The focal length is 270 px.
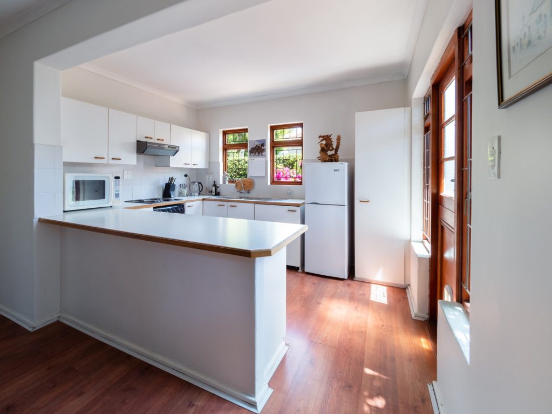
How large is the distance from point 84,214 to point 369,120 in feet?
9.62

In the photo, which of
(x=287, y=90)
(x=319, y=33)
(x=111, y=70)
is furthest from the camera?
(x=287, y=90)

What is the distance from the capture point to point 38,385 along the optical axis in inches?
61.0

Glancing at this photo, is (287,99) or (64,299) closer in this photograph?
(64,299)

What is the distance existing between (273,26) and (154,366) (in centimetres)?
272

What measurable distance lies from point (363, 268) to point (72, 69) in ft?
13.0

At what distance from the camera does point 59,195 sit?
2.21m

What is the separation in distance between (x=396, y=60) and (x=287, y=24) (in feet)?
4.64

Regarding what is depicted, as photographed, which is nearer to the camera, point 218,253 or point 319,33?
point 218,253

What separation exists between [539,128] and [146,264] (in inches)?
74.0

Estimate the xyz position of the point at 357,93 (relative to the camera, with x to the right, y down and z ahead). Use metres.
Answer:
(1.08, -1.50, 3.54)

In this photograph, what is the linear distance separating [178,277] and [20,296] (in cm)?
168

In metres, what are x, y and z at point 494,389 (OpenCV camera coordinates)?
(0.61, 0.51, 0.75)

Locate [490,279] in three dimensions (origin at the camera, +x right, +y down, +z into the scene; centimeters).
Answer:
(65, 22, 81)

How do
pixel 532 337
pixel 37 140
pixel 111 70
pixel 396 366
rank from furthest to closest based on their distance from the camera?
pixel 111 70
pixel 37 140
pixel 396 366
pixel 532 337

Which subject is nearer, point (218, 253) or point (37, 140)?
point (218, 253)

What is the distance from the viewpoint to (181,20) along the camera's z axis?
1559mm

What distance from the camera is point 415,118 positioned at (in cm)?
265

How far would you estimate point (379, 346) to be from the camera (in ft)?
6.24

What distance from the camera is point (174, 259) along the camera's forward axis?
1601mm

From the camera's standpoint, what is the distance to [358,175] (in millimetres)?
3025

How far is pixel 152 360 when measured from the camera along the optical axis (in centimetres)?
173

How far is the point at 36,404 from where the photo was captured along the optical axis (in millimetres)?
1427
